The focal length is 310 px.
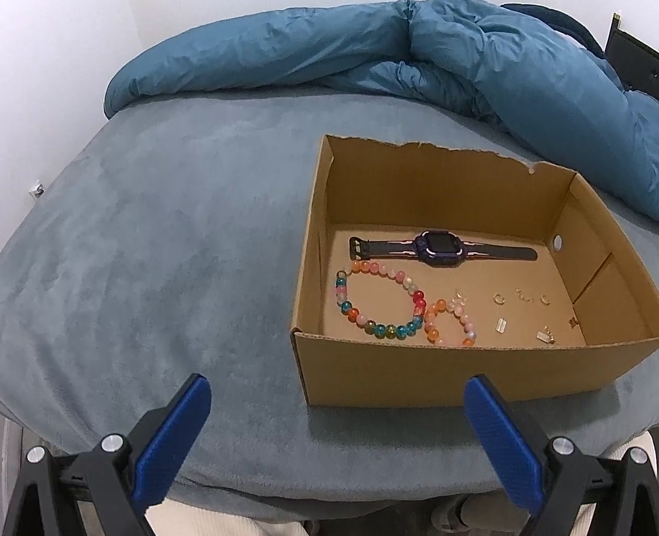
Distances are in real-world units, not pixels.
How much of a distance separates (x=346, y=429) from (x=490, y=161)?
0.289 m

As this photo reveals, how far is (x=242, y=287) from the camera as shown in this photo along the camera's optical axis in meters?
0.300

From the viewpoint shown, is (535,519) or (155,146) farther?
(155,146)

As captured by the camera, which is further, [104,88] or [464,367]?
[104,88]

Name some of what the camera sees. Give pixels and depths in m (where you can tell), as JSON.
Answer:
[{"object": "dark watch", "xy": [441, 248], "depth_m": 0.315}, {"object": "bed", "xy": [145, 266], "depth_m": 0.315}, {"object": "multicoloured bead bracelet", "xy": [377, 302]}, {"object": "smaller orange-pink bracelet", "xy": [451, 325]}]

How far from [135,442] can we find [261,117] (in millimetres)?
628

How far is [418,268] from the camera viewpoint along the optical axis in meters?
0.315

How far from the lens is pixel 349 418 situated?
217 mm

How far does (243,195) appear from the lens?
0.399m

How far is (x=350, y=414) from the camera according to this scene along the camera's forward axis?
21.9cm

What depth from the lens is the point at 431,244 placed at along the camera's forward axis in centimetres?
31.8

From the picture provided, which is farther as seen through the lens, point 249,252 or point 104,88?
point 104,88

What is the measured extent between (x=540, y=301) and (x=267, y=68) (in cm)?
69.2

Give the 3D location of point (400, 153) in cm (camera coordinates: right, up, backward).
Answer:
(7.0, 11.4, -29.1)

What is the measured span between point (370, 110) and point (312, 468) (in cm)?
62.6

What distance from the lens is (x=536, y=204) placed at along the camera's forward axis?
0.309 meters

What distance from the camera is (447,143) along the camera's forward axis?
1.650 feet

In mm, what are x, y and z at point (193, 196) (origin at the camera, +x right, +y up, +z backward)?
(-189, 102, -402)
